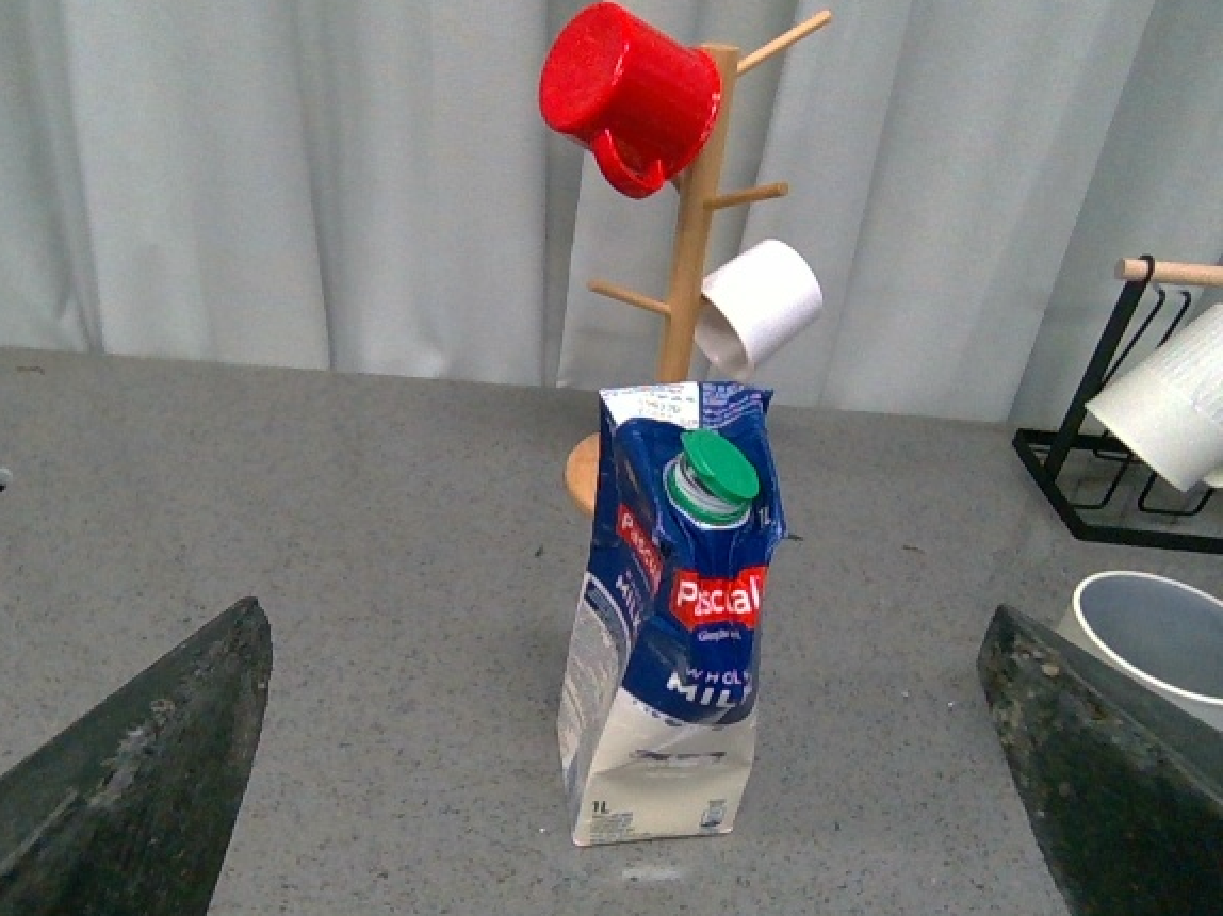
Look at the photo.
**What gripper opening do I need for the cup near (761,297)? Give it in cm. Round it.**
Probably around 9 centimetres.

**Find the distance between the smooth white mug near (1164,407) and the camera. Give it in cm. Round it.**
It's about 53 centimetres away.

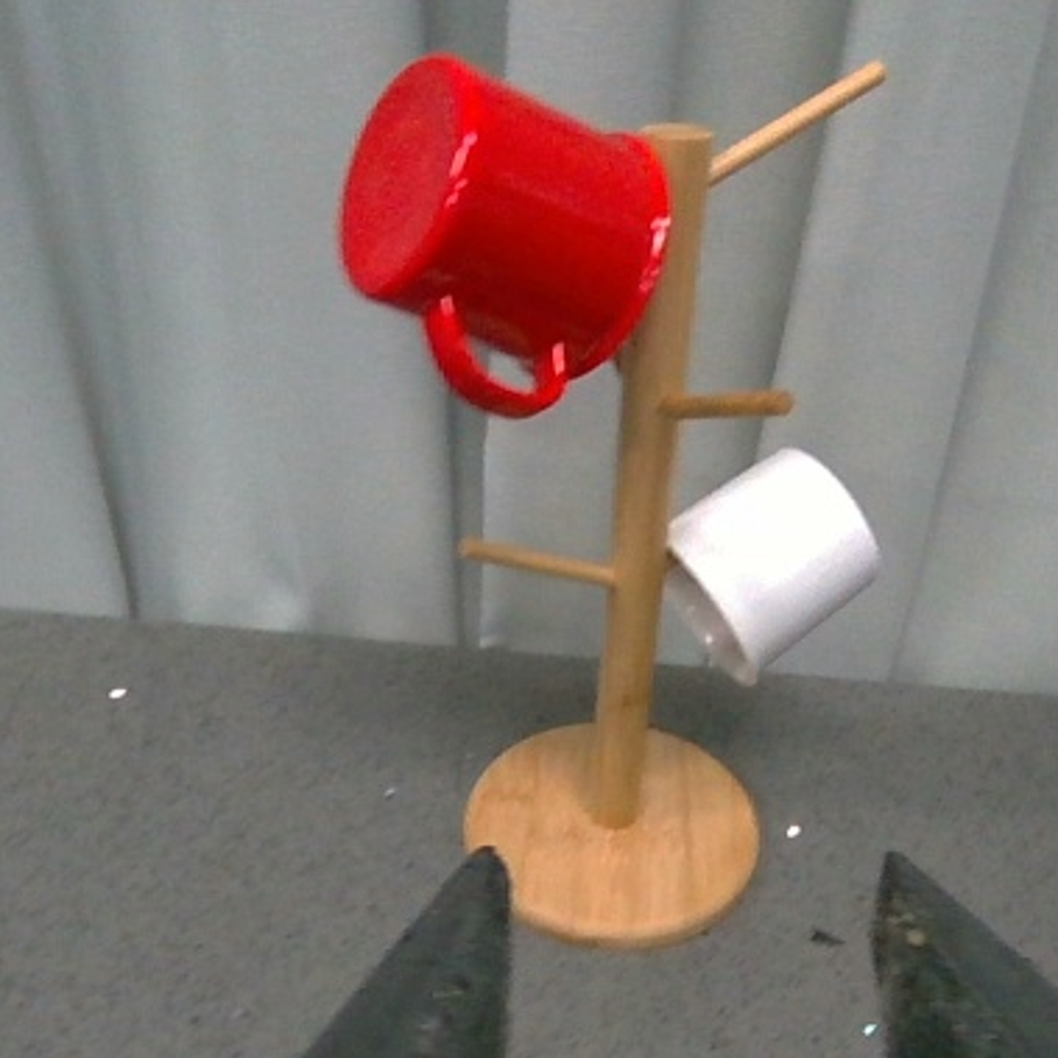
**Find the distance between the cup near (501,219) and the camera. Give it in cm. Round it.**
It's about 29 centimetres away.

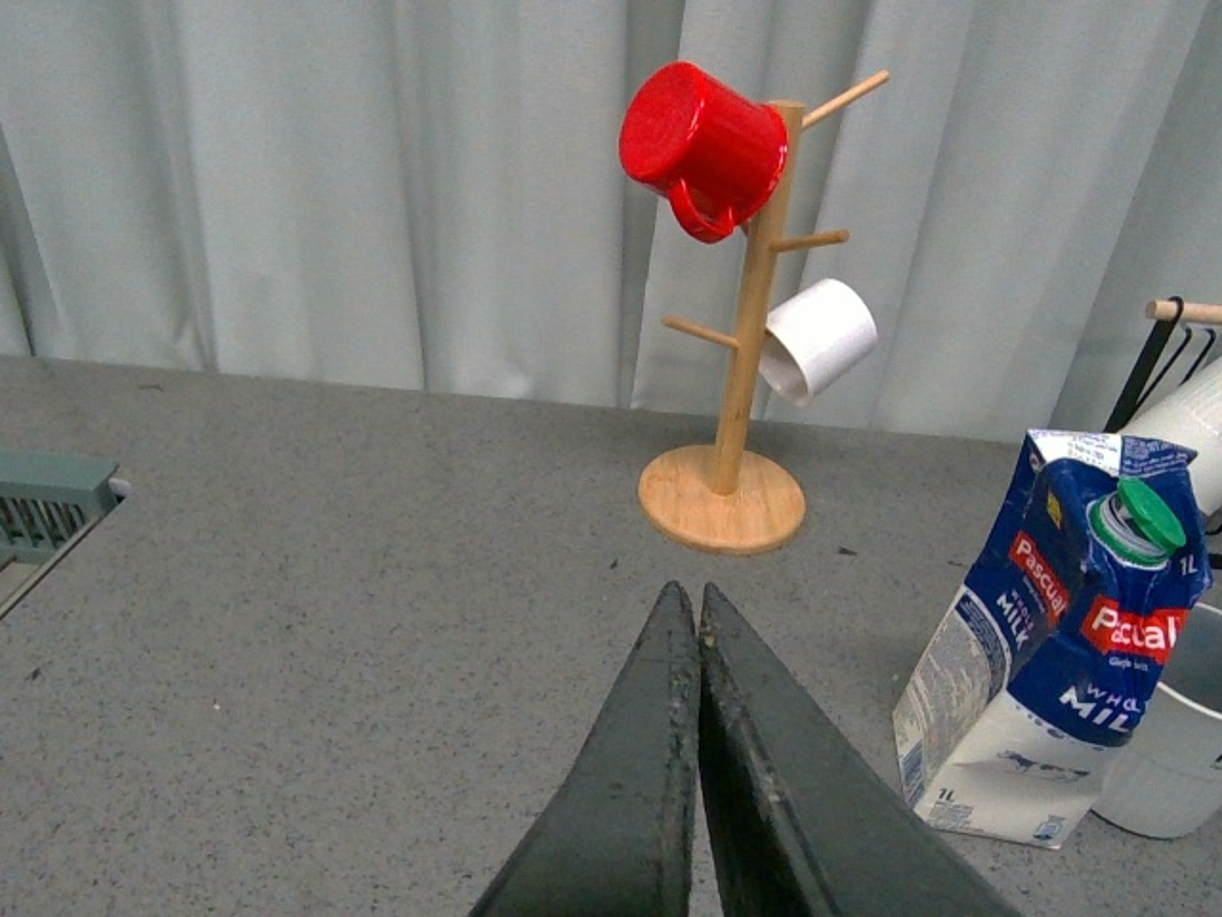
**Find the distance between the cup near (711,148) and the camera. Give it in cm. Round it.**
It's about 40 centimetres away.

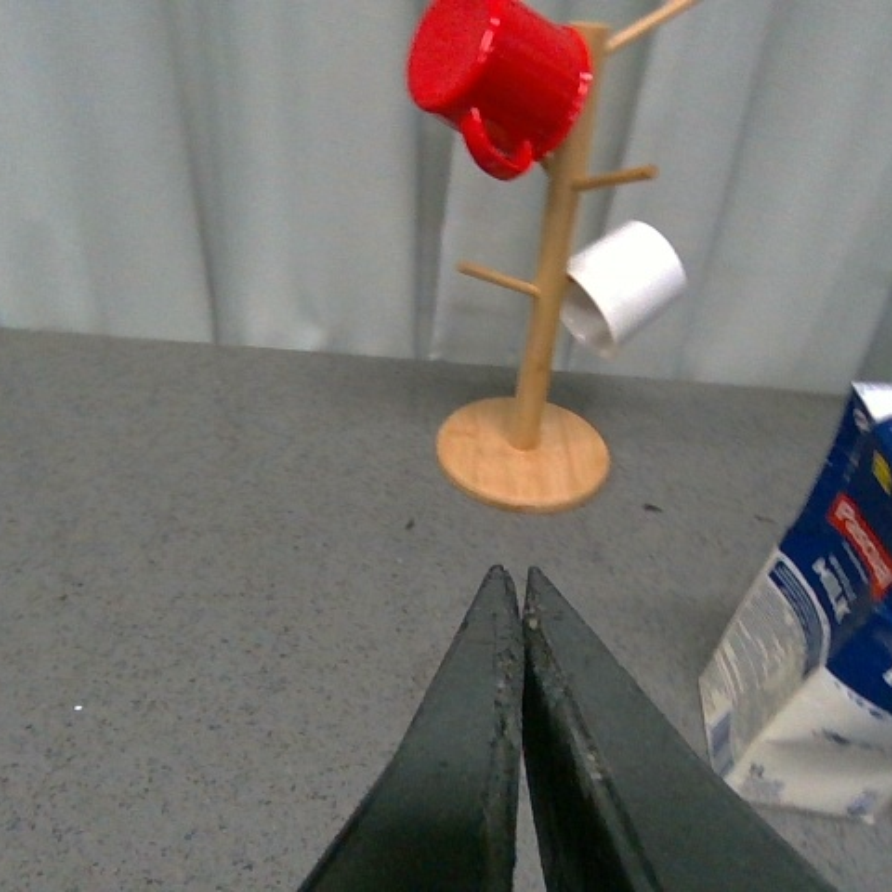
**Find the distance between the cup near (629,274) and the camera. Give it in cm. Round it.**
It's about 48 centimetres away.

